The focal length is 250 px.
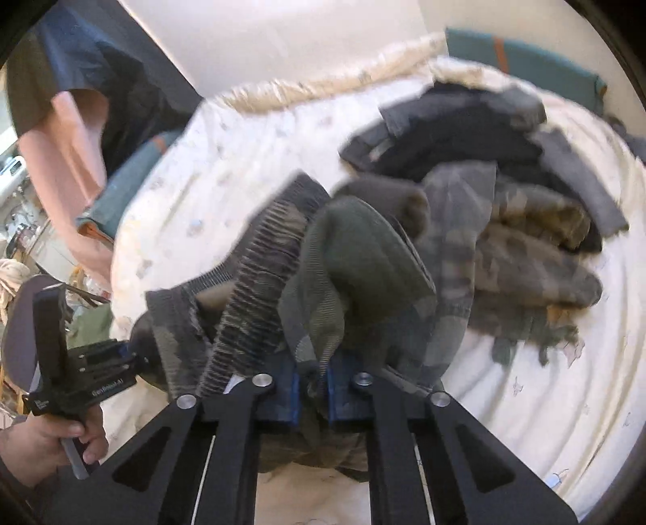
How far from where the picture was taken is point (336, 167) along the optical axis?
1.458 feet

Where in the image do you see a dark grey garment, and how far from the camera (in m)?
(464, 133), 0.258 m

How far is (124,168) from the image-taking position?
568mm

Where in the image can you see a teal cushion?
(525,57)

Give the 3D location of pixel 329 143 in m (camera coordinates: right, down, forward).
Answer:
(0.037, -0.282, 0.514)

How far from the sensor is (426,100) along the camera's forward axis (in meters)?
0.380

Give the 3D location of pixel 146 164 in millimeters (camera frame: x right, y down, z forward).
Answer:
(-568, -354, 656)

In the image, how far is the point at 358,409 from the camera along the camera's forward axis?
68 mm

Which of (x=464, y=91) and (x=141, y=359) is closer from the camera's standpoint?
(x=141, y=359)

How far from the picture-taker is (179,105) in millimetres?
804

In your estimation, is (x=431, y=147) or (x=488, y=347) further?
(x=431, y=147)

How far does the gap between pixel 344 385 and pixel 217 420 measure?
44 millimetres

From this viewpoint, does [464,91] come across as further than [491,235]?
Yes

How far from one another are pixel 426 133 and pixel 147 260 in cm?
61.8

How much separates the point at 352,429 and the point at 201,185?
0.685 m

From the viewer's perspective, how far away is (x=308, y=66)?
114.0 centimetres

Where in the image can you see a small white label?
(42, 404)

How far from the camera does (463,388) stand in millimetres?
172

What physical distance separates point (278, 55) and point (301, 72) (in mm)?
184

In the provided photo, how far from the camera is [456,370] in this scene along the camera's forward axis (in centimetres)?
18.6
